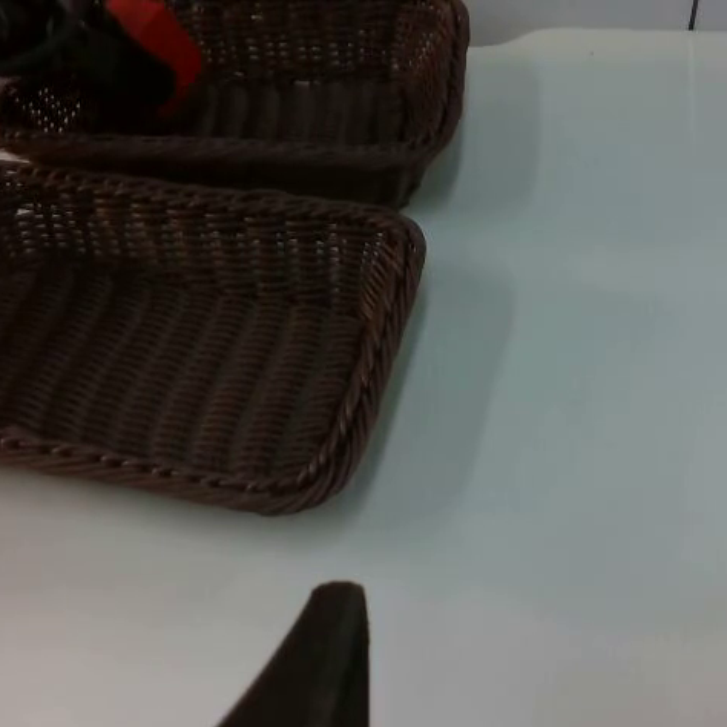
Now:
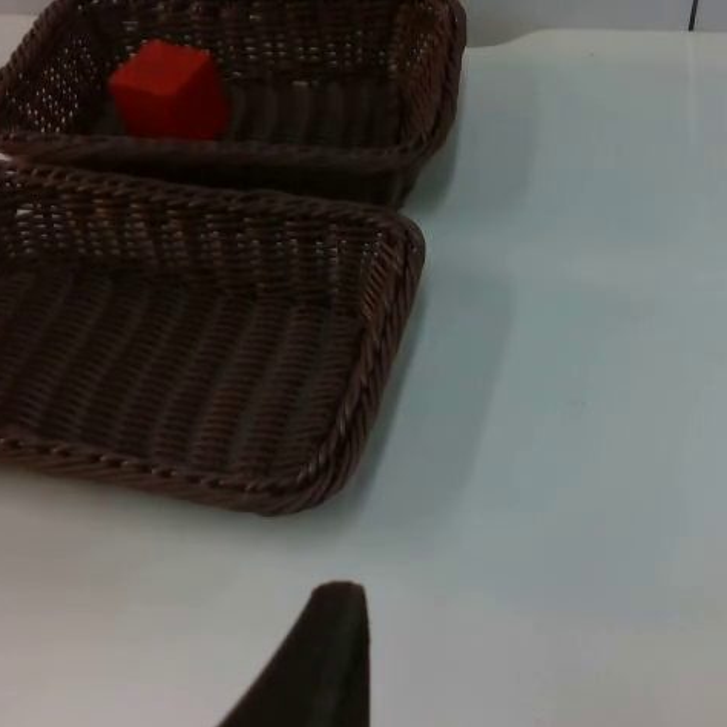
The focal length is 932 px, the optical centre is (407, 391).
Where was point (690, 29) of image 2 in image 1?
[691, 29]
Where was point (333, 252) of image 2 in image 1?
[334, 251]
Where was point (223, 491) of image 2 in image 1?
[223, 491]
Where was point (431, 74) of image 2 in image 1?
[433, 73]
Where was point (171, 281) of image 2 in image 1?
[171, 281]
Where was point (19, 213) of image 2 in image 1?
[19, 213]
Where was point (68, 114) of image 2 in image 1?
[70, 114]
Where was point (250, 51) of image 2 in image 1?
[252, 51]
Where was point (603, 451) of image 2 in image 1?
[604, 451]
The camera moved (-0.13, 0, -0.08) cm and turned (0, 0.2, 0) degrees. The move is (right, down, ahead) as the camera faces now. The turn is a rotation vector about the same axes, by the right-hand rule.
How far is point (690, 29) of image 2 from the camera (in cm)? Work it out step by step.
In image 1: (691, 29)
Lens distortion: small
With the camera's turn undone = (691, 29) rotated by (0, -0.2, 0) degrees = (687, 29)
Shift in x = 687 - 690 = -3 px, too small to triangulate
Estimated depth ≈ 71.2 cm
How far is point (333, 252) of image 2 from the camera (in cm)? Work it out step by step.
In image 1: (334, 251)
Lens distortion: small
With the camera's turn undone = (334, 251) rotated by (0, -0.2, 0) degrees = (331, 251)
Shift in x = 331 - 333 = -2 px, too small to triangulate
Estimated depth ≈ 51.2 cm
